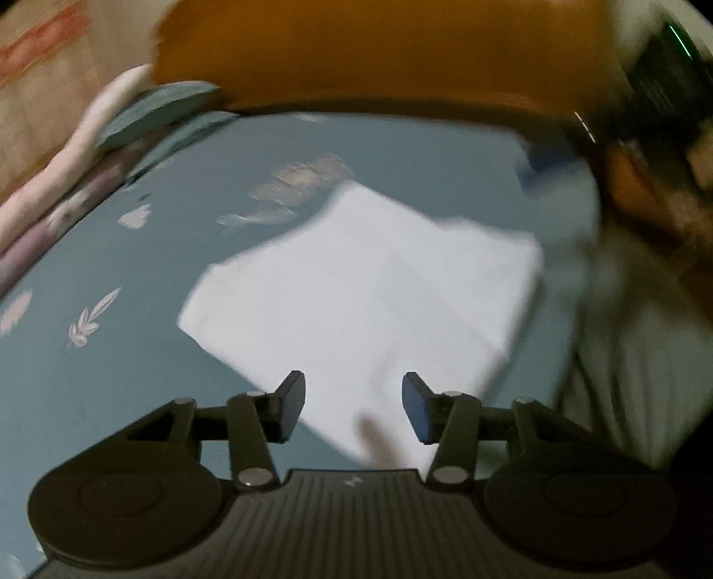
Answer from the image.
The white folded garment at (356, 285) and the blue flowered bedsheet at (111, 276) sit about 40.7cm from each other.
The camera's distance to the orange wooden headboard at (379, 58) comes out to 61.4cm.
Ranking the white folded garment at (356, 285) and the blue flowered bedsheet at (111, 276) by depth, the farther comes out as the blue flowered bedsheet.
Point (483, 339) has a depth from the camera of 24.5cm.
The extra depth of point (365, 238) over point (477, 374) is 12.3cm.
